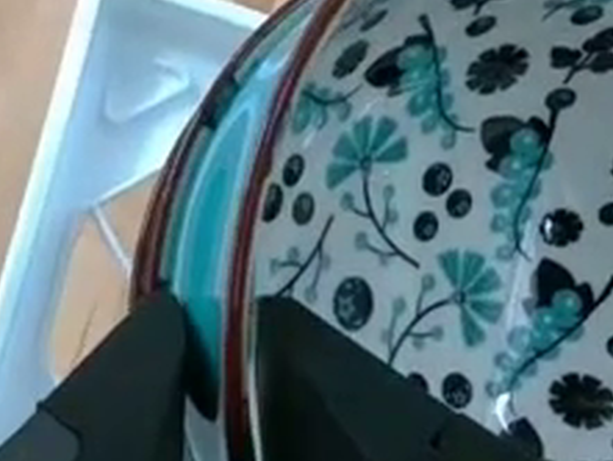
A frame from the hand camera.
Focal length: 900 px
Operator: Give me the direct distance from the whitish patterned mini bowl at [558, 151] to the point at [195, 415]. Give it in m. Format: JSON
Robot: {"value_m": 0.096}
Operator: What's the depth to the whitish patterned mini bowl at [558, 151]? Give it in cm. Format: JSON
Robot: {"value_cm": 16.8}
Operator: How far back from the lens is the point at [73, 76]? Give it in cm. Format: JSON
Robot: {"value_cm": 18.7}
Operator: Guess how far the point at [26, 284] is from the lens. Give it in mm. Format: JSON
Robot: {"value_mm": 180}
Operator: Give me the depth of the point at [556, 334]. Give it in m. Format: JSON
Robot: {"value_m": 0.170}
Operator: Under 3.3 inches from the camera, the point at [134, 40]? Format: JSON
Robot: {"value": false}
